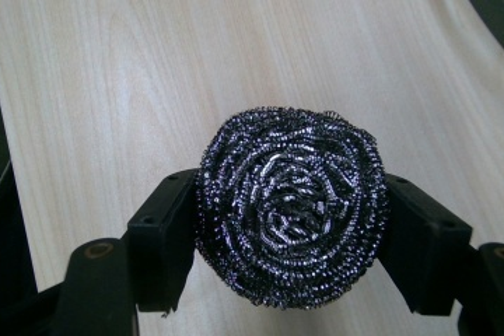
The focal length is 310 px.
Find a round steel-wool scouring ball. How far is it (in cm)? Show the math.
Position in the image: (291, 179)
Endpoints: (291, 108), (291, 307)
Apparent size = 307 − 108 = 199 px
Actual size ≈ 4.5 cm
Distance from the camera = focal length × actual size / apparent size = 310 × 4.5 / 199 = 7.0 cm
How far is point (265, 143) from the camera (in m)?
0.067
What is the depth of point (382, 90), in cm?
14.3
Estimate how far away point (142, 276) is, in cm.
6.7
